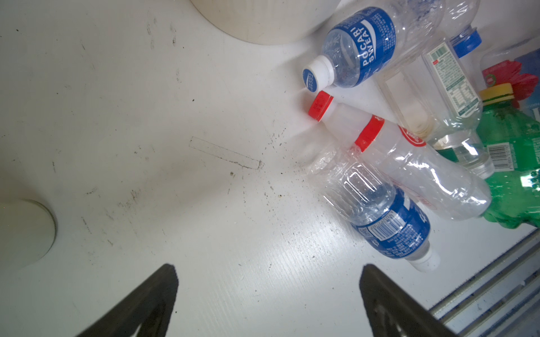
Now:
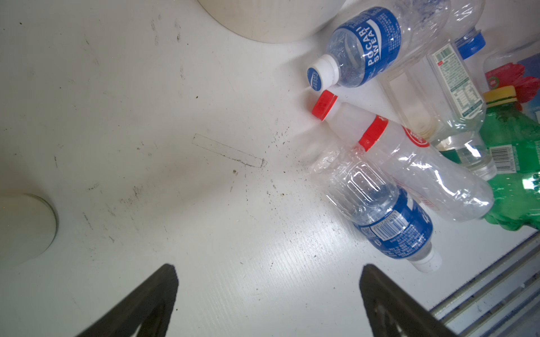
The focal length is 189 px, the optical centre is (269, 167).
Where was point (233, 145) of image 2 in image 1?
[229, 147]
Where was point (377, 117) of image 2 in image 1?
[373, 117]
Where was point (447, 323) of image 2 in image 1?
[447, 322]
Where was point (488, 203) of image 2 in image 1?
[485, 201]
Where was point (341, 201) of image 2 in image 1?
[338, 202]
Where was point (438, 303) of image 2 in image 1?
[437, 302]
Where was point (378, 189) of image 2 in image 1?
[374, 189]
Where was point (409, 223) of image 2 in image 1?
[406, 223]
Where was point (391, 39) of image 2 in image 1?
[386, 39]
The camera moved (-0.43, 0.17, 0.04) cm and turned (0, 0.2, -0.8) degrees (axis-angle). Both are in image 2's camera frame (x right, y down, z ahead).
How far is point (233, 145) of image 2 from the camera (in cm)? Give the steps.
Same point in image 1: (229, 147)
Lens distortion: small
With the camera's turn undone = (229, 147) rotated by (0, -0.2, 0.8) degrees = (229, 146)
Disparity in x = 229 − 233 = -4 px, too small to triangulate
Estimated depth ≈ 22.1 cm
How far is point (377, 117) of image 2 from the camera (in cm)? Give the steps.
Same point in image 1: (373, 117)
Lens distortion: small
With the camera's turn undone = (373, 117) rotated by (0, -0.2, 0.8) degrees = (373, 119)
Disparity in x = 373 − 377 = -4 px, too small to triangulate
Estimated depth ≈ 20.0 cm
